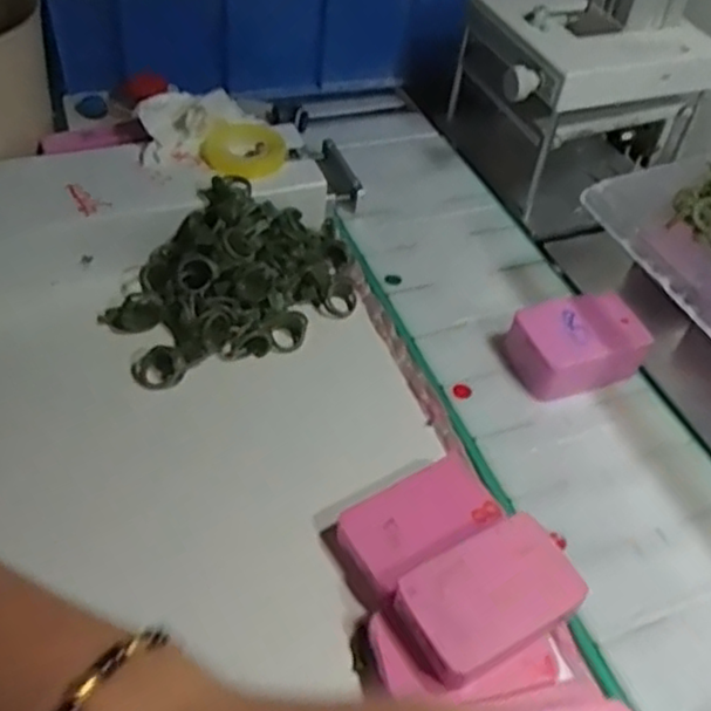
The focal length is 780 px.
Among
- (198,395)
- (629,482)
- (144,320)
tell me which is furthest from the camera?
(198,395)

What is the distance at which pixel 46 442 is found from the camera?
18.81 inches

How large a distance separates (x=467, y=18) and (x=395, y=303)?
0.227m

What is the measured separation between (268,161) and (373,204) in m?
0.083

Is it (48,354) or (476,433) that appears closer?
(476,433)

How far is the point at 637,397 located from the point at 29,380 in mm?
356

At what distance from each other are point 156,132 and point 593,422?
1.038ft

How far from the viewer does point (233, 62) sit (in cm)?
60.1

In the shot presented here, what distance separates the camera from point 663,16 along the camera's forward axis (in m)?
0.512

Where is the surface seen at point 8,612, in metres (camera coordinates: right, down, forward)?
(-0.123, 0.091, 0.276)

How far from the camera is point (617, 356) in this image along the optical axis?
42.1cm

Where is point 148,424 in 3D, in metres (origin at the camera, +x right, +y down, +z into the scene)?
(-0.131, 0.043, 0.490)

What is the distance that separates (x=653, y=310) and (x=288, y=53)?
336mm

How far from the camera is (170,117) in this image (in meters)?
0.492

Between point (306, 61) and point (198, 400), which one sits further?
point (306, 61)

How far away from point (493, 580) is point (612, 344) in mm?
165

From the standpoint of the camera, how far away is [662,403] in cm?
44.0

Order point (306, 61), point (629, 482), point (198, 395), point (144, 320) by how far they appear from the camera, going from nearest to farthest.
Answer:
1. point (629, 482)
2. point (144, 320)
3. point (198, 395)
4. point (306, 61)

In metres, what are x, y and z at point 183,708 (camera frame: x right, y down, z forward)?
(-0.047, 0.095, 0.212)

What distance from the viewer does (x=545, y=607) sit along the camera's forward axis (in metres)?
0.316

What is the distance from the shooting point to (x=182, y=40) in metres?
0.569

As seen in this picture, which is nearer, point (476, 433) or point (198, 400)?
point (476, 433)

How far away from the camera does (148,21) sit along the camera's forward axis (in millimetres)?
544
